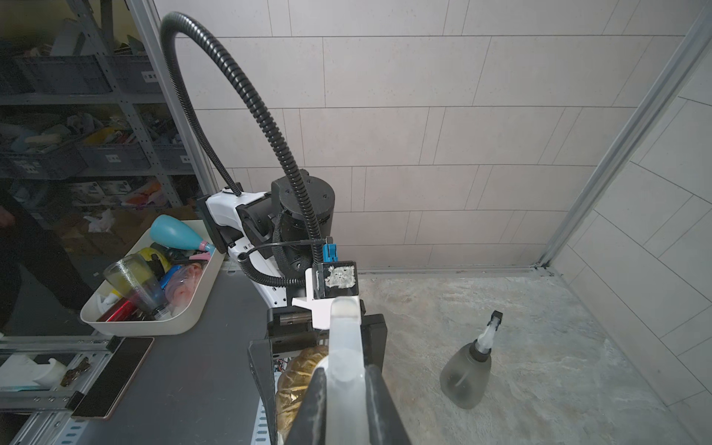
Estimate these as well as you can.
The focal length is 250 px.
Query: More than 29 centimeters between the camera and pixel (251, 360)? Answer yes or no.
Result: no
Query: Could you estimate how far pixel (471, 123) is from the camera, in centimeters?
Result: 58.2 centimeters
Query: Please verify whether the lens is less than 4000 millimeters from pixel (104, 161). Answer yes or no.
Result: yes
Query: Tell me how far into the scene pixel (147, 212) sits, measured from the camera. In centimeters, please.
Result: 197.0 centimeters
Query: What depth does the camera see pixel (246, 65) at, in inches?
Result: 20.2 inches
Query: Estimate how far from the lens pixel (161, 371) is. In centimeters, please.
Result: 56.5 centimeters
